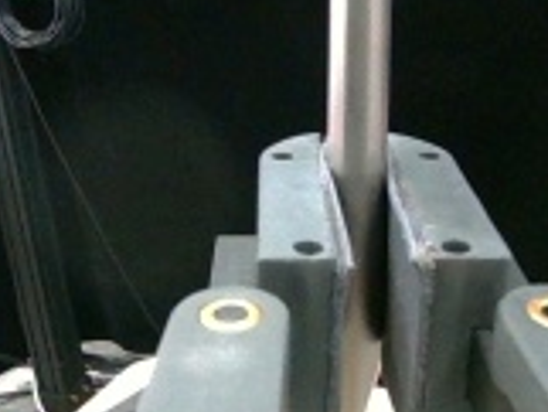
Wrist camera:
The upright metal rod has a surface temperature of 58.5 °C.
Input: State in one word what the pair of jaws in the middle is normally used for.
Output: Gripping
Input: ok so the point at (182, 345) and the spot near (355, 49), which one is further away from the camera in this shot
Output: spot near (355, 49)
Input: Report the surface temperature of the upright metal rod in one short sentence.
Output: The rod's surface temperature is 58.5 °C.
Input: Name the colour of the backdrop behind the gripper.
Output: Black
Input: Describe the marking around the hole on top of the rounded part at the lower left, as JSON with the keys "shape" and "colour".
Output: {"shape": "ring", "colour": "gold"}
